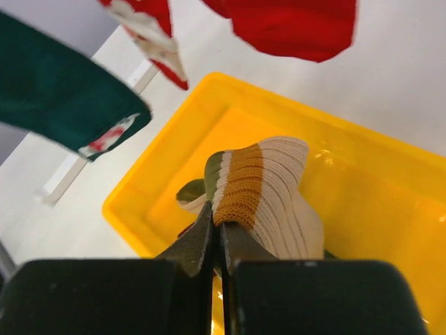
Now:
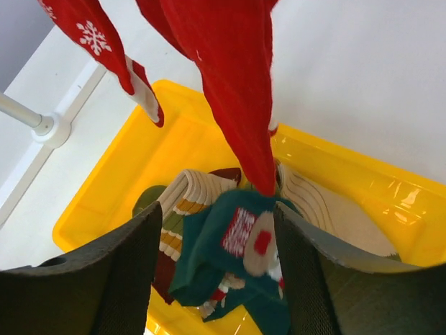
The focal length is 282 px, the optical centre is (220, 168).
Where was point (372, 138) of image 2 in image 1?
[431, 139]
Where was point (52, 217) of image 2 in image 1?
[101, 198]
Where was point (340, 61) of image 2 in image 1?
[398, 60]
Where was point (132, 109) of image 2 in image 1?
[183, 102]
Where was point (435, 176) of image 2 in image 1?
out of view
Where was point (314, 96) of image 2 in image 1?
[368, 94]
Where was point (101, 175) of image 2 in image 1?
[151, 158]
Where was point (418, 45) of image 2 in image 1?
out of view
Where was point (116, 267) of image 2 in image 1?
on the gripper
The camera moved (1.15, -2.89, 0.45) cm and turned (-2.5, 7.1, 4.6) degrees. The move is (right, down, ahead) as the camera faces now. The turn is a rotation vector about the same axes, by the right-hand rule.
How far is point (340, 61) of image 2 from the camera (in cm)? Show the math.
Same point in image 1: (398, 60)
Lens distortion: small
Without the rotation = (398, 60) rotated by (2.5, -7.1, -4.6) degrees = (346, 41)
Disparity in y = 41 − 61 = -20 px
Pixels from centre = 41 − 168 = -127 px
Depth = (focal length × move down − pixels from centre × move ahead) / disparity = (282 × (-2.89) − (-127) × 0.45) / (-20) = (-814.98 − (-57.15)) / (-20) = -757.83 / (-20) = 37.9 cm
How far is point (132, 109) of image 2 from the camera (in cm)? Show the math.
Same point in image 1: (183, 102)
Lens distortion: small
Without the rotation = (183, 102) rotated by (2.5, -7.1, -4.6) degrees = (140, 92)
Disparity in y = 92 − 109 = -17 px
Pixels from centre = 92 − 168 = -76 px
Depth = (focal length × move down − pixels from centre × move ahead) / disparity = (282 × (-2.89) − (-76) × 0.45) / (-17) = (-814.98 − (-34.2)) / (-17) = -780.78 / (-17) = 45.9 cm
